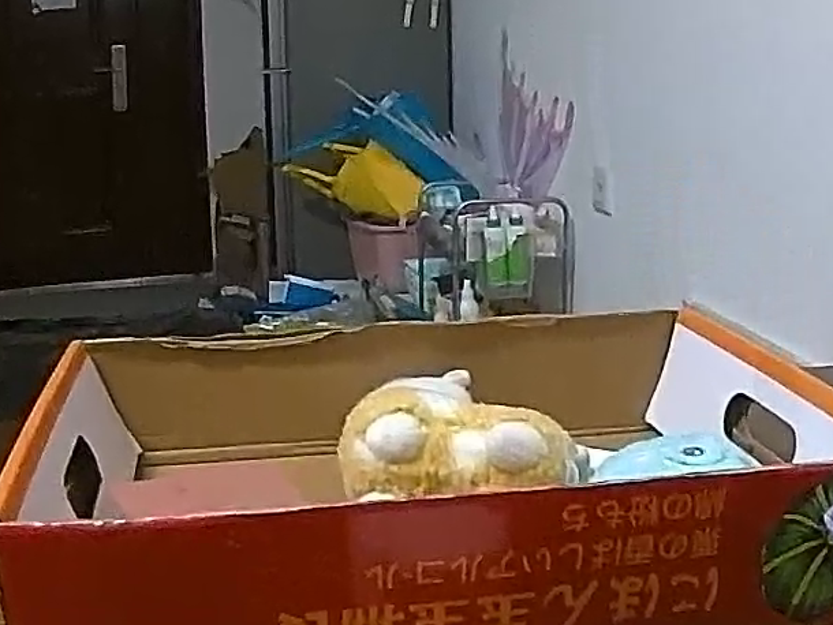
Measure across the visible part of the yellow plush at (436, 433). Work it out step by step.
Actual span ≈ 9.4 cm
Edges: (339, 441), (558, 424)
Span in pixels = √((558 − 339)² + (441 − 424)²) = 220 px
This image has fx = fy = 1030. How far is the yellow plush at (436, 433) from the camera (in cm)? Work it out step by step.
Distance from the camera = focal length × actual span / span in pixels = 1030 × 9.4 / 220 = 44.0 cm
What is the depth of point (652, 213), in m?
1.712
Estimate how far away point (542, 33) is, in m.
2.153
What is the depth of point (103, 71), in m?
4.443
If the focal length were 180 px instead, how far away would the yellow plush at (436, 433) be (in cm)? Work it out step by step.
Distance from the camera = focal length × actual span / span in pixels = 180 × 9.4 / 220 = 7.7 cm
